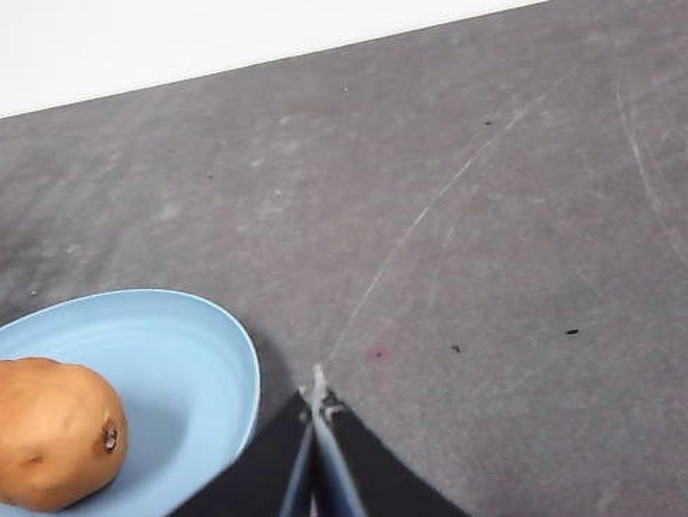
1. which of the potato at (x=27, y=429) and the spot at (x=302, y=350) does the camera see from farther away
the spot at (x=302, y=350)
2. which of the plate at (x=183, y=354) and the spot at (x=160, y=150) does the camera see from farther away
the spot at (x=160, y=150)
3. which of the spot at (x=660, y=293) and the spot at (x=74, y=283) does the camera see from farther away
the spot at (x=74, y=283)
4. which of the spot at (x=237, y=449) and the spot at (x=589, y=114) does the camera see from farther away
the spot at (x=589, y=114)
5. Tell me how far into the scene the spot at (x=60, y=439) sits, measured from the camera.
23.2 centimeters
